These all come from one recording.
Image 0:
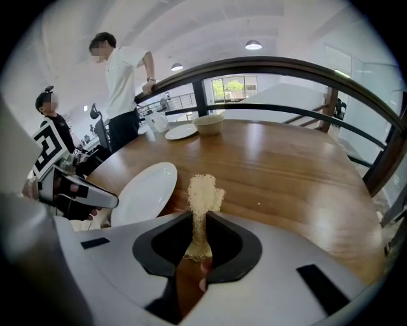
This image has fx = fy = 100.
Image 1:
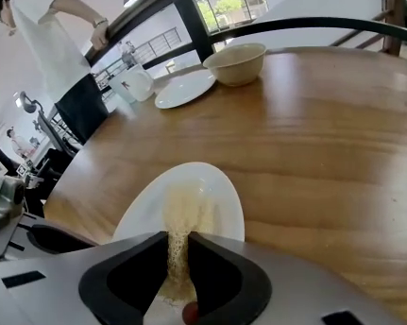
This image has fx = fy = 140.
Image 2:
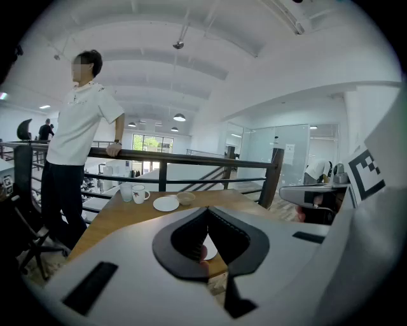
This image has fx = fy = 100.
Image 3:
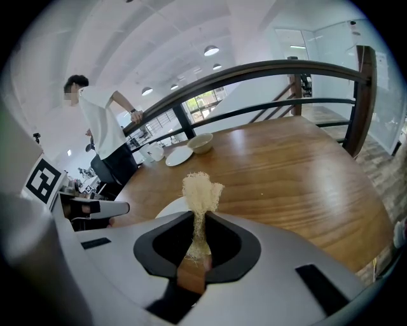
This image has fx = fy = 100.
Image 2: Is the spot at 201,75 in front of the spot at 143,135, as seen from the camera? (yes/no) yes
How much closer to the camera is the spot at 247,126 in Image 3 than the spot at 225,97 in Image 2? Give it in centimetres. 208.9 centimetres
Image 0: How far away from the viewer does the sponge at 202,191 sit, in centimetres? ~11.0 centimetres
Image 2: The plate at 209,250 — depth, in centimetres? ~27.4 centimetres
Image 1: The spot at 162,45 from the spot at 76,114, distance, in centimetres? ~391.1 centimetres
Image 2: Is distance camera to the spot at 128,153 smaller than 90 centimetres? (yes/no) yes
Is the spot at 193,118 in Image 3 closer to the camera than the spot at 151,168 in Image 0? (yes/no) no
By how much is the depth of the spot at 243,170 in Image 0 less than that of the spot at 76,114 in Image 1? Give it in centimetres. 36.3 centimetres
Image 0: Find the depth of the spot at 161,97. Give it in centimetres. ~341.0 centimetres
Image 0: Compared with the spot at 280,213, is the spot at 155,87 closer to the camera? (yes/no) no
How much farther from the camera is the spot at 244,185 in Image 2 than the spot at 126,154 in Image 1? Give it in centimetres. 293.6 centimetres
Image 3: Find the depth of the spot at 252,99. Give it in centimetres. ~137.4 centimetres
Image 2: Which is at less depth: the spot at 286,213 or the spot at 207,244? the spot at 207,244
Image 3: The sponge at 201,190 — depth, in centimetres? ~10.3 centimetres
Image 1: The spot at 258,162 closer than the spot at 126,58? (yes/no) yes
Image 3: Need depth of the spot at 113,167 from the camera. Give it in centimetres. ~64.8 centimetres
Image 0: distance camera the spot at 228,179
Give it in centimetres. ~17.7 centimetres
